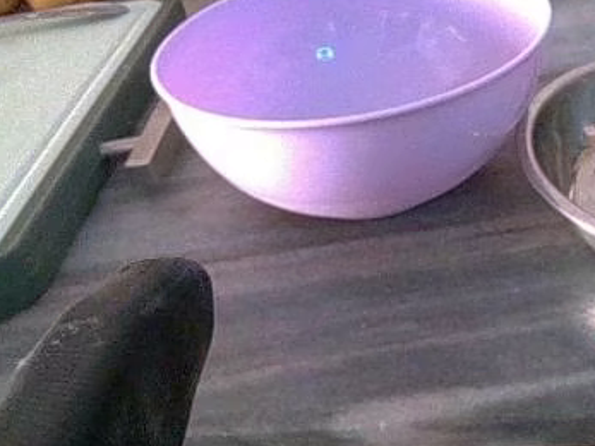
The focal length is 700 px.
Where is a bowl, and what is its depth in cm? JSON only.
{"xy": [350, 88], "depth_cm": 29.4}
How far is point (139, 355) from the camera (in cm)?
7.5
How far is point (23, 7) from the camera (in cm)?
47.1
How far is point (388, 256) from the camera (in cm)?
24.3
